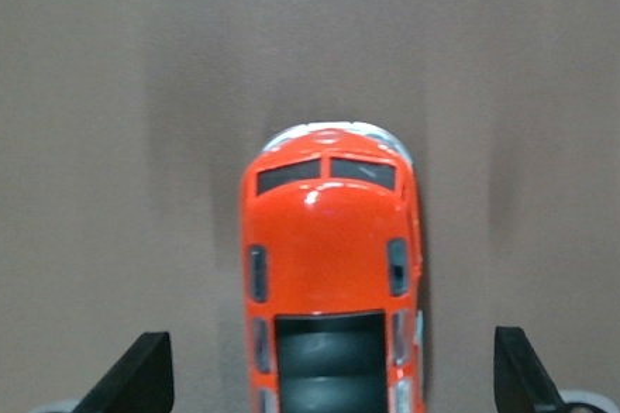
> Does the bus at pixel (329, 269) lie closer than 70 mm to the tips of the claw? Return a boolean.
true
